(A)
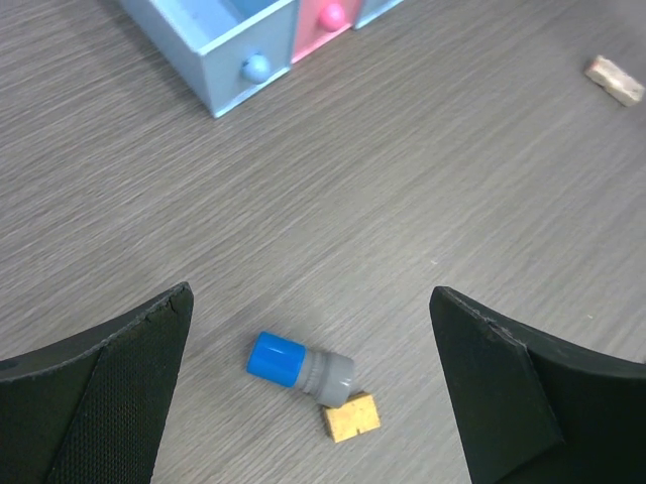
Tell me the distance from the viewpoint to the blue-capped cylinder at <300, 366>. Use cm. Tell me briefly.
Estimated at 24.0 cm.
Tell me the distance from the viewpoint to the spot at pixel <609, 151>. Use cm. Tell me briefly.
Around 36.5 cm.
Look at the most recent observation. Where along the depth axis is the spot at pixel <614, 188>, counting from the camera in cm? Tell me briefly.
I'd say 35.7 cm.
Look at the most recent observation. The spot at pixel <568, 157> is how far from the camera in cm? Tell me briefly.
Roughly 35.4 cm.
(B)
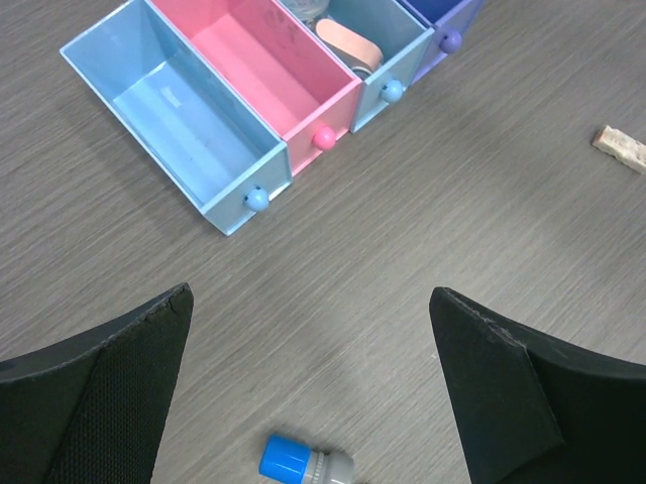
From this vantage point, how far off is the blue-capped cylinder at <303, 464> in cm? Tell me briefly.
That's 27.2 cm.
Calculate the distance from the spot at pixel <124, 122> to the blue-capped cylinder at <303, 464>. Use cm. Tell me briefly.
Around 27.1 cm, point to point.
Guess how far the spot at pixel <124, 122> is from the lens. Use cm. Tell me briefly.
The camera is 28.0 cm from the spot at pixel <124, 122>.
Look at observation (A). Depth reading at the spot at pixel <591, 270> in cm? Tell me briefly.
Close to 33.3 cm.
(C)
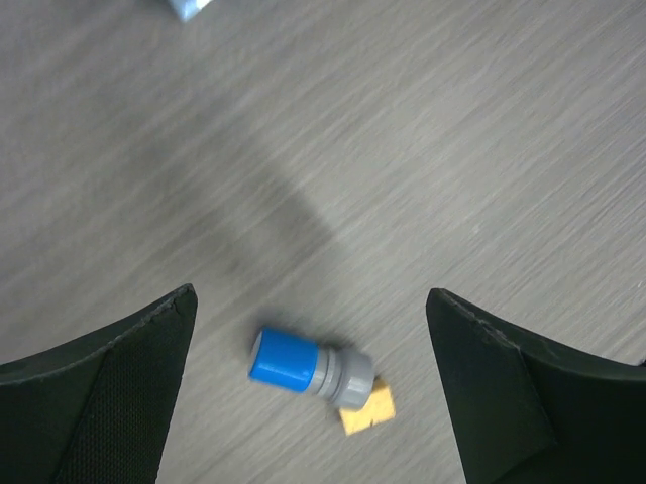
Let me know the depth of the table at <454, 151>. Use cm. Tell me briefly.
Looks like 23.1 cm.
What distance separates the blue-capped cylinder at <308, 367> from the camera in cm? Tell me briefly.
20.5 cm.
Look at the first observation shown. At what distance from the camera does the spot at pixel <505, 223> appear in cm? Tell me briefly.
That's 32.5 cm.
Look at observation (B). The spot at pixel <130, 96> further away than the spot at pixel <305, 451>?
yes
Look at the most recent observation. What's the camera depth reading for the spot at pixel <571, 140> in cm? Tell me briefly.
Close to 24.7 cm.
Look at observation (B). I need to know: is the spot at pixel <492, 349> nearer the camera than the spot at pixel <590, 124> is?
yes
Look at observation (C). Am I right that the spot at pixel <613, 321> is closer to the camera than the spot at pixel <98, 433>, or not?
no
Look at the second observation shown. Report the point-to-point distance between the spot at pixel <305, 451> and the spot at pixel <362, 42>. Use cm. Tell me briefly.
My estimate is 32.8 cm.
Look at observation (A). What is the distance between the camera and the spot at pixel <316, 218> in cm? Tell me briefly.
Estimated at 29.1 cm.
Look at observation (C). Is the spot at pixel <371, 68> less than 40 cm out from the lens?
yes
